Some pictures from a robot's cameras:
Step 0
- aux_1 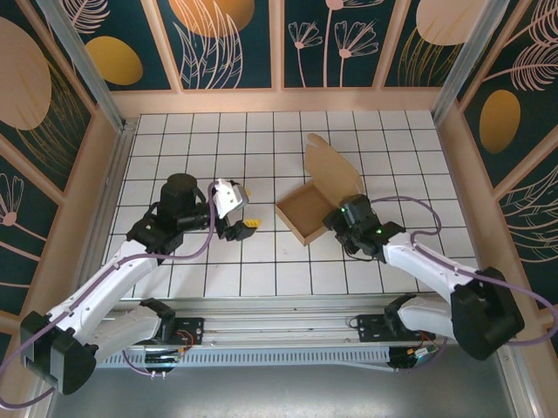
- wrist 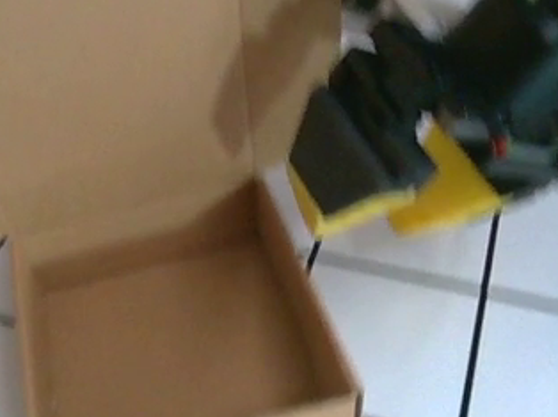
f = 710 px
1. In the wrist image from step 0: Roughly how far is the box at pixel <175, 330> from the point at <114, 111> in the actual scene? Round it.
13 cm
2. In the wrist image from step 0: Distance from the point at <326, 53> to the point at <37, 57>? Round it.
14 cm
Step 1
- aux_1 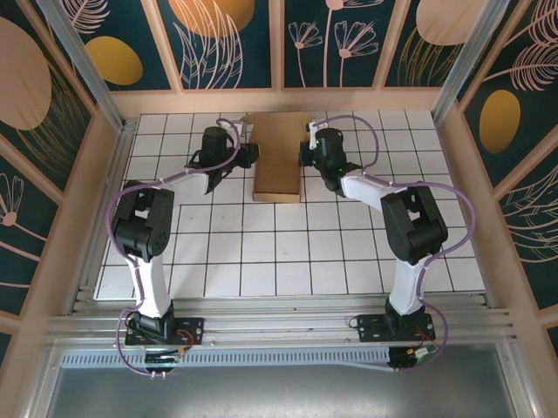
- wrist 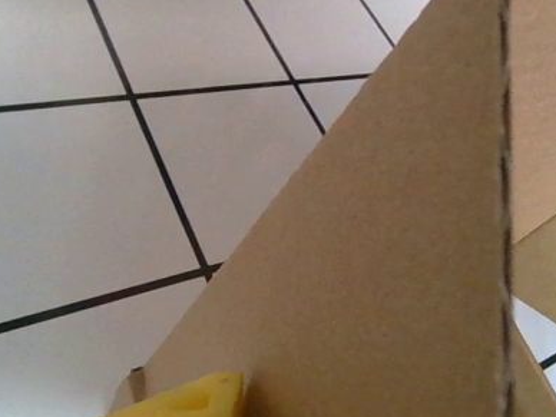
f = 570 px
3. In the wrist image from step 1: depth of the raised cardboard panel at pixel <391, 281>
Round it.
6 cm
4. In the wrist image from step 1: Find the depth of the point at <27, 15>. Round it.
29 cm
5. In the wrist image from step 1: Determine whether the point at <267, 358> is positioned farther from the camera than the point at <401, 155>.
yes
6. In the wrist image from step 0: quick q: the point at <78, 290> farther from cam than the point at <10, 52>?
yes
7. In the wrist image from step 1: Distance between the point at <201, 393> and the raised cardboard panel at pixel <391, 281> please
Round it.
4 cm
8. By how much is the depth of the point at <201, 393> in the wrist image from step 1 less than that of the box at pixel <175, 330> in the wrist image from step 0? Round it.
31 cm
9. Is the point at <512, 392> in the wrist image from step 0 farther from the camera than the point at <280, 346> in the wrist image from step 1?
yes
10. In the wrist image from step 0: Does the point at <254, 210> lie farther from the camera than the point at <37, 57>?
yes
